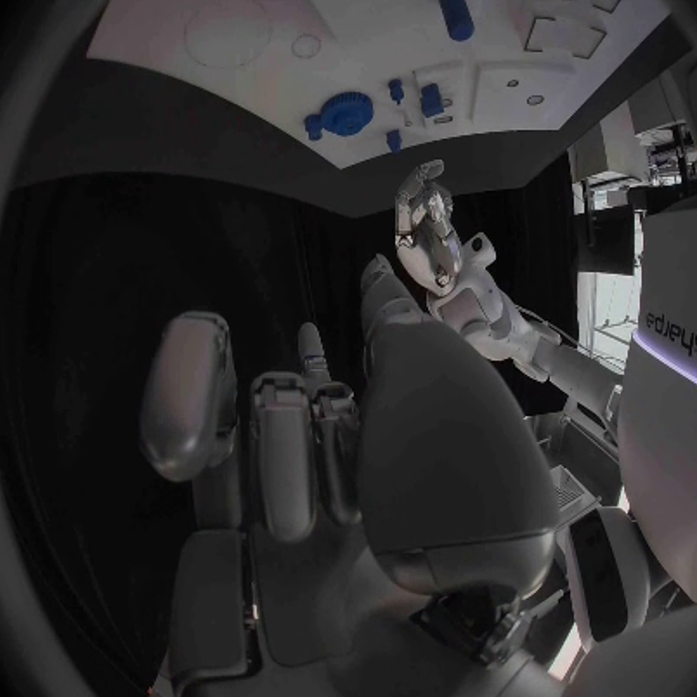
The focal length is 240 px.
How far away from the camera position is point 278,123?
8.54 inches

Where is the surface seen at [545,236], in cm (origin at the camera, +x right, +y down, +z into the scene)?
(116.8, -55.4, 103.7)

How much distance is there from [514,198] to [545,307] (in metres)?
0.57

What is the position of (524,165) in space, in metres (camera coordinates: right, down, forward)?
(0.396, -0.344, 0.380)

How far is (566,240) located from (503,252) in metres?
0.46

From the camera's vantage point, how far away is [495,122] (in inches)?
9.14

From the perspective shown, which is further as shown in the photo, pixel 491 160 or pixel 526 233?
pixel 526 233

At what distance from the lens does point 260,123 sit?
8.26 inches

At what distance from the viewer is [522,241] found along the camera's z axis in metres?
1.09

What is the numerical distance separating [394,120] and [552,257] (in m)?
1.43

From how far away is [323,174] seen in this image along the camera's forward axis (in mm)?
394

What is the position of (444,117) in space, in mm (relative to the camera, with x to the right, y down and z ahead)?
(118, -240, 229)

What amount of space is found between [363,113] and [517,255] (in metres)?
1.36

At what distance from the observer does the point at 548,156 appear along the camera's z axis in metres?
0.31

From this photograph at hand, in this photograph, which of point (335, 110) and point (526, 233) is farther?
point (526, 233)

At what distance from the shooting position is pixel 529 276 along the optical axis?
112.3 centimetres

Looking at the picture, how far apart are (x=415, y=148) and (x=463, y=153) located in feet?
0.35

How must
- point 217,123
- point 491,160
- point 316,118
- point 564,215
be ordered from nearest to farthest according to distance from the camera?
point 217,123, point 316,118, point 491,160, point 564,215

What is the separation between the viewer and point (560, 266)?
103.6 cm

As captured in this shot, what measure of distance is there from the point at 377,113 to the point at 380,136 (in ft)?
0.19

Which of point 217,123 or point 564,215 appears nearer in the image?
point 217,123

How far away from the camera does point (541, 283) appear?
1.10 m

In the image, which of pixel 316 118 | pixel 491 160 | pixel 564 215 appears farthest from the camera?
pixel 564 215
